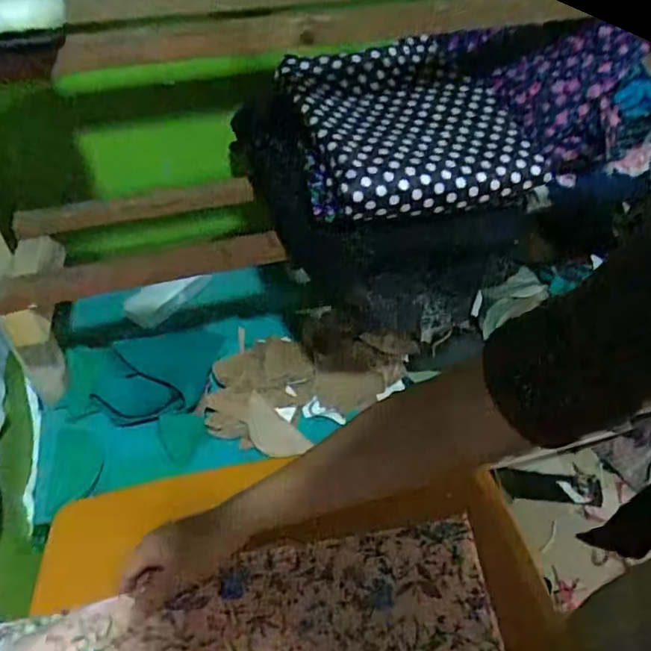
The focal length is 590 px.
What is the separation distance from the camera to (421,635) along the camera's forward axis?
1.575 feet

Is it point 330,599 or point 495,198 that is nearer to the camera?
point 330,599

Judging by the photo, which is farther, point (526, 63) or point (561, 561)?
point (561, 561)

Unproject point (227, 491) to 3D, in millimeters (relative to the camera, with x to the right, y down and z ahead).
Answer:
(-108, 182, 650)

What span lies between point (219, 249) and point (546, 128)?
384 mm

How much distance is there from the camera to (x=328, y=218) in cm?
62.1

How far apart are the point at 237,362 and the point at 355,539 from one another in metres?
0.389

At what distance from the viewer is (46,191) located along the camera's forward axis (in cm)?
102.6

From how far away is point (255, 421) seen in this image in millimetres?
786

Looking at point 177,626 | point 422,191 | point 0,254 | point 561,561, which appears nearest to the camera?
point 177,626

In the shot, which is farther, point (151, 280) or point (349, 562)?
point (151, 280)

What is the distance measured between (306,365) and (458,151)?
0.388m

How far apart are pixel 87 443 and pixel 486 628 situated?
1.857 ft

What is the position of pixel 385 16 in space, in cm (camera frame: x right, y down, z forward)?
(6.8, -34.8, 66.8)

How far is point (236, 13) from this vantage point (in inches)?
26.61

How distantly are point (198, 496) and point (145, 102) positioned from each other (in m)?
0.563

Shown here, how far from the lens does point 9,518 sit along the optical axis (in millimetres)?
842

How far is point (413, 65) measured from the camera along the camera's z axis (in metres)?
0.705

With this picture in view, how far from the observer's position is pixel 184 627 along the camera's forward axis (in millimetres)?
502

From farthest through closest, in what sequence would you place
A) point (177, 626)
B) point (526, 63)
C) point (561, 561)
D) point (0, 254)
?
point (561, 561) > point (0, 254) > point (526, 63) > point (177, 626)

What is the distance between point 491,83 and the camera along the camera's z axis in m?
0.678

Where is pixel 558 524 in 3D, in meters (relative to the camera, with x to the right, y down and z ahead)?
(0.489, 0.419, 1.247)

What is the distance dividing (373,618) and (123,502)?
295 millimetres
